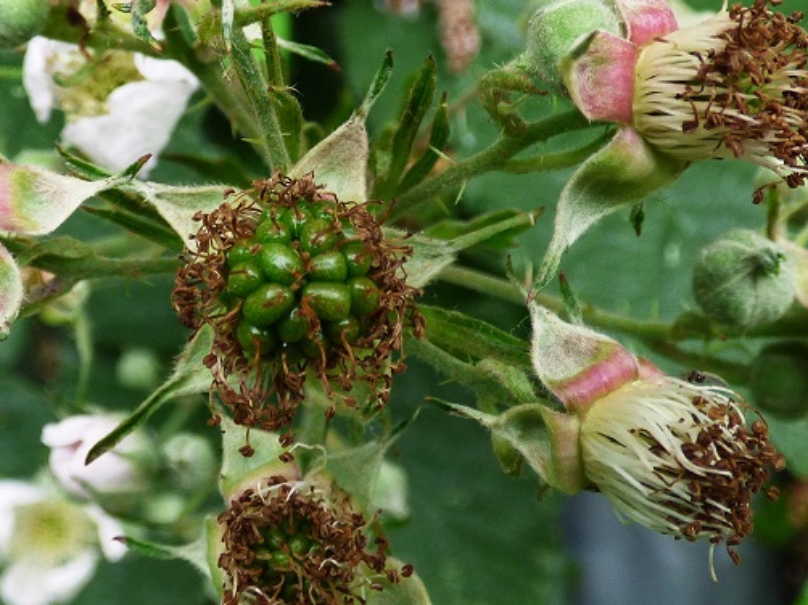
### Determine the physical width of the unripe green blackberry at (295, 301). Measure in millimetres. A rough figure will do. Don't use digits.
fourteen millimetres

### Distance from camera: which is greater, the white blossom at (108, 98) or the flower with brown stamens at (296, 573)?
the white blossom

### How far do you reckon the green stem at (496, 156) is from the unripe green blackberry at (295, 301) in millimetres? A rough figure will do. Don't use digits.
nineteen millimetres

### Say the depth of the unripe green blackberry at (295, 301). Measure in millimetres. A rough figure will do. Don't use digits.
eighty-three millimetres

